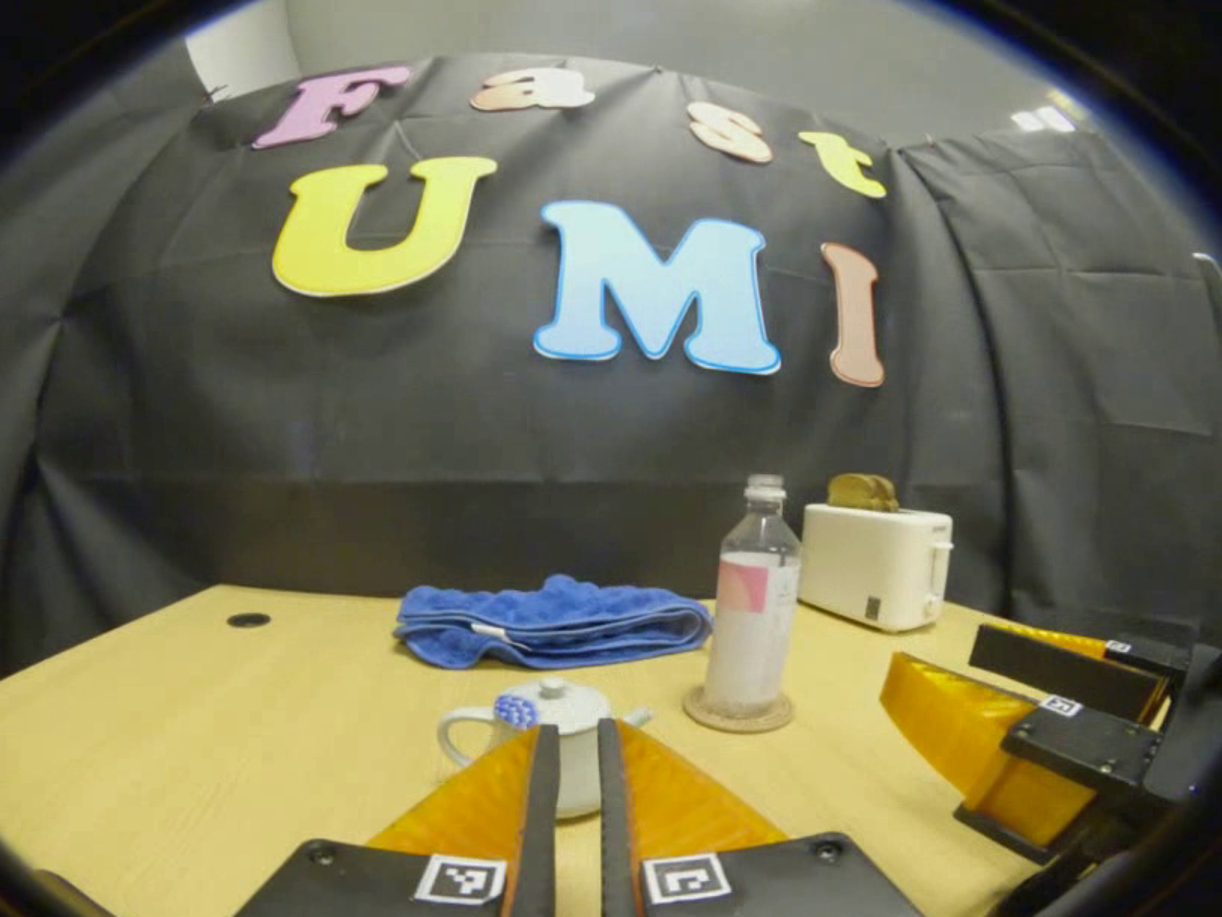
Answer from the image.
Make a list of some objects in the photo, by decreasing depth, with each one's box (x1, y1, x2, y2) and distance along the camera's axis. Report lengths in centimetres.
colorful letter sign: [820, 242, 885, 387]; 69.6 cm
colorful letter sign: [534, 200, 781, 375]; 64.5 cm
colorful letter sign: [272, 157, 497, 297]; 54.4 cm
white toaster: [799, 504, 953, 631]; 50.8 cm
blue towel: [394, 575, 712, 669]; 48.2 cm
clear bottle: [704, 474, 801, 717]; 31.2 cm

